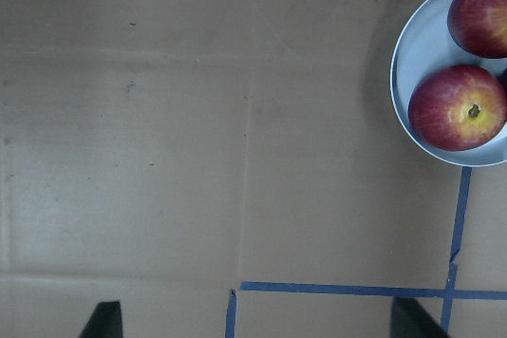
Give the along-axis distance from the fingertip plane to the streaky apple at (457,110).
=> 9.1 in
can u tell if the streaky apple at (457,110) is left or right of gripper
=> right
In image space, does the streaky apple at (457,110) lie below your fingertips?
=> no
